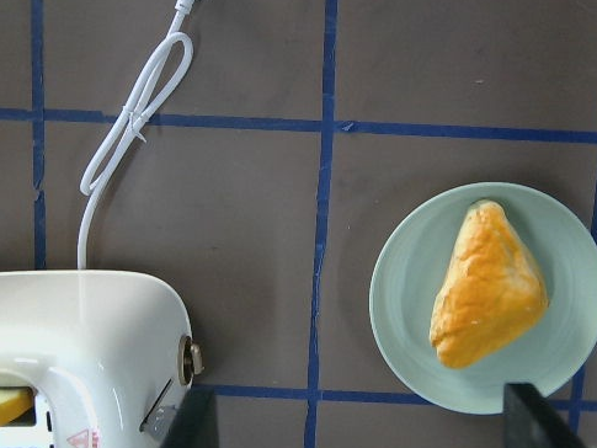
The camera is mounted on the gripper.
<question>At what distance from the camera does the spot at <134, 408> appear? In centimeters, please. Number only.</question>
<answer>37.5</answer>
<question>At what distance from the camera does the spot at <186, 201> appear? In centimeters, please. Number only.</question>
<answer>49.4</answer>
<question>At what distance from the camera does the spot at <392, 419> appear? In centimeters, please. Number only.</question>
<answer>52.2</answer>
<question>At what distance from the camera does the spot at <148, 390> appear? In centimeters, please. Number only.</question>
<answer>39.6</answer>
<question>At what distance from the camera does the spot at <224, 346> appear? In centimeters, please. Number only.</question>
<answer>51.6</answer>
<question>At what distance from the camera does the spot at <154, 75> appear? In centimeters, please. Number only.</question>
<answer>46.8</answer>
